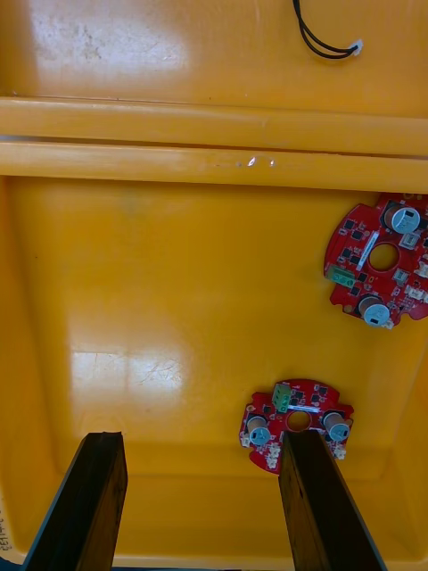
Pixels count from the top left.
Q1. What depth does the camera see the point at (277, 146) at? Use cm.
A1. roughly 15.5 centimetres

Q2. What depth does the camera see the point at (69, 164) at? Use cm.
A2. roughly 15.8 centimetres

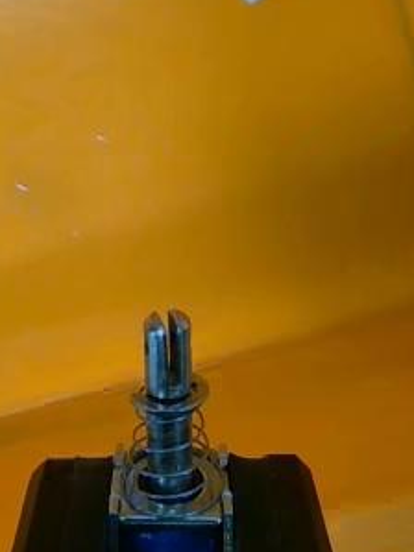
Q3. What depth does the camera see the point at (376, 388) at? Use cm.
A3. roughly 21.4 centimetres

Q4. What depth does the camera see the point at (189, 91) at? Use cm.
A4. roughly 20.0 centimetres

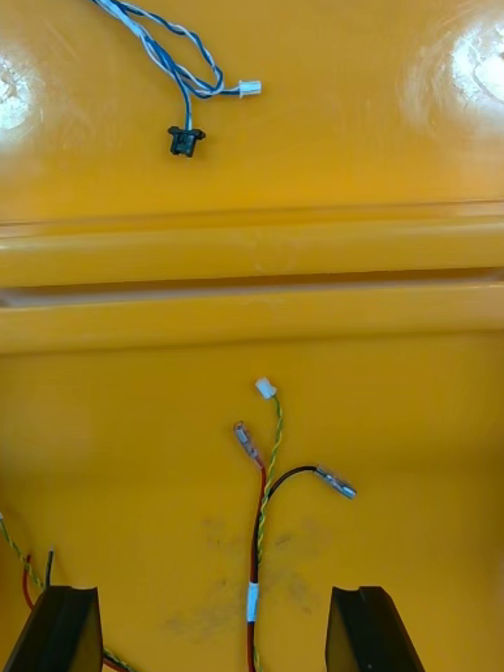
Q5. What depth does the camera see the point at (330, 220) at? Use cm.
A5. roughly 16.5 centimetres

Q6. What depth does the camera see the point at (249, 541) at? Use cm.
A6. roughly 24.8 centimetres

